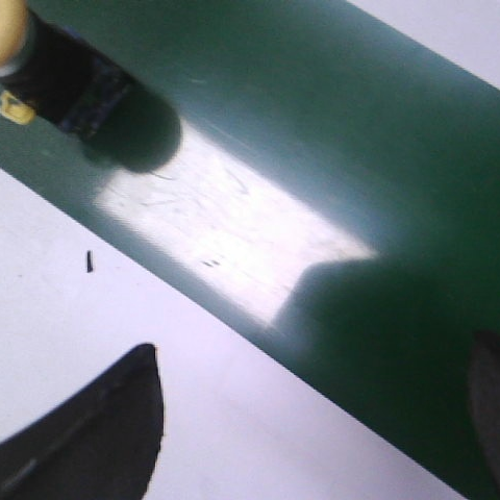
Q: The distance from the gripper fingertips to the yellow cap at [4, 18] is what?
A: 5.8 inches.
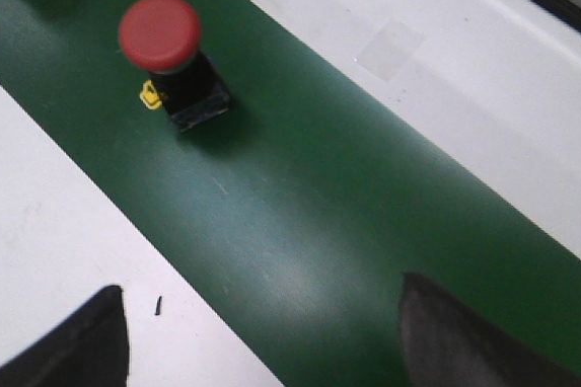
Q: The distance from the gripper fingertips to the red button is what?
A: 5.6 inches.
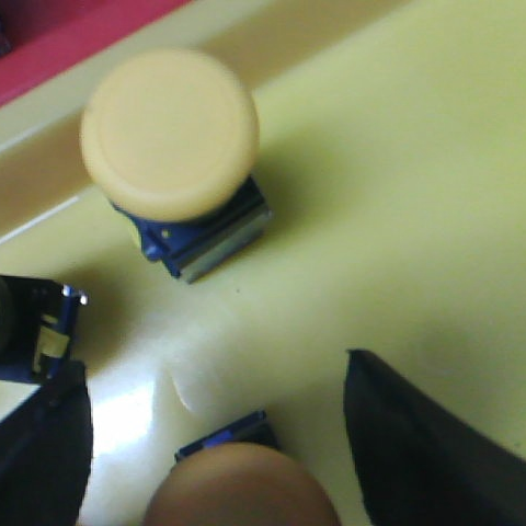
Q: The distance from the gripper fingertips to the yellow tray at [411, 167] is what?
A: 4.6 inches.
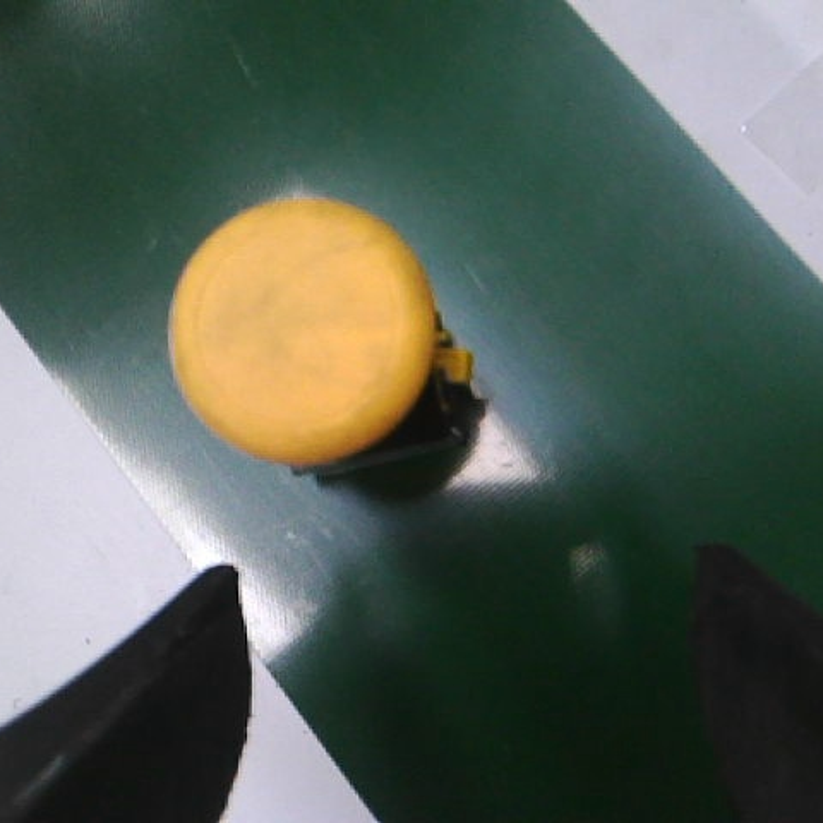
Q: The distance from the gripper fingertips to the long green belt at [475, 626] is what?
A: 2.7 inches.
